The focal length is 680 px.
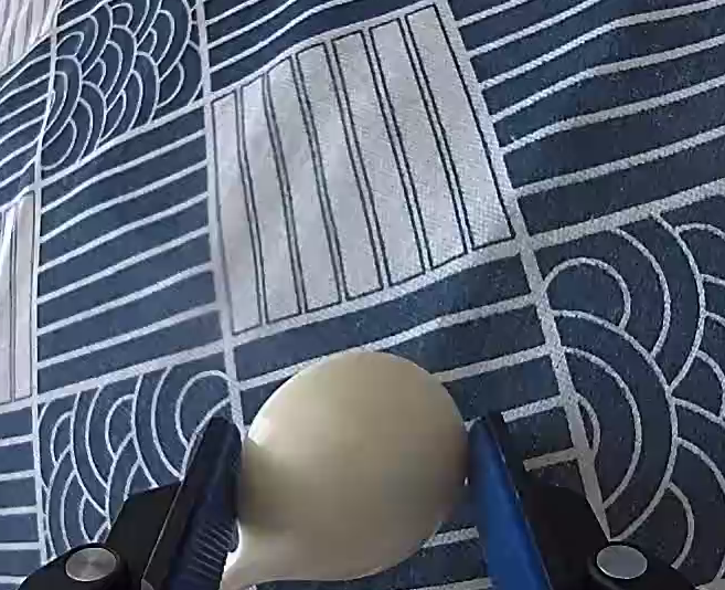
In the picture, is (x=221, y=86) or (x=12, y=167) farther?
(x=12, y=167)

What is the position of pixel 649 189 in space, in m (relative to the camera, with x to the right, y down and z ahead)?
(0.058, -0.021, 0.129)

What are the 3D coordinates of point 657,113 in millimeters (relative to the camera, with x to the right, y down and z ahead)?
(63, -38, 132)

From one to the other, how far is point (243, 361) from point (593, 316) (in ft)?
0.261

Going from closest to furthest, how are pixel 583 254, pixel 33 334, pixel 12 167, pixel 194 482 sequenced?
1. pixel 194 482
2. pixel 583 254
3. pixel 33 334
4. pixel 12 167

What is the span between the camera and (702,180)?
0.407 ft

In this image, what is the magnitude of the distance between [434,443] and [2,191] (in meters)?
0.192

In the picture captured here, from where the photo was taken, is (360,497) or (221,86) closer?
(360,497)

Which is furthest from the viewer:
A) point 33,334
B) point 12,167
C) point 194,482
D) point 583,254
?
point 12,167

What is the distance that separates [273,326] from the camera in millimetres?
157

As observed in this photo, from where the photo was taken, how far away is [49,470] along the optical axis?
0.175m

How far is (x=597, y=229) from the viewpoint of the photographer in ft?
0.430

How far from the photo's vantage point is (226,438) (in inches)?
4.54

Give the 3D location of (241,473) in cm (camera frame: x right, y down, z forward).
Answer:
(-2.1, 3.1, 11.5)

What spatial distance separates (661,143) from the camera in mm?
130

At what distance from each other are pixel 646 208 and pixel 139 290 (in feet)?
0.422

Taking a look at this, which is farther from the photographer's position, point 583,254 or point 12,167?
point 12,167

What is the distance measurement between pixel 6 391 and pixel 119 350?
0.052 meters

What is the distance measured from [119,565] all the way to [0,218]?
18.5 cm

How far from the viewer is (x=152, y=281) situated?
0.579 feet

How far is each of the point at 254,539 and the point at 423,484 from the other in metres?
0.031

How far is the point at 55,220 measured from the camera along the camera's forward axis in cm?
20.4

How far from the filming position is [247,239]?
16.7 centimetres
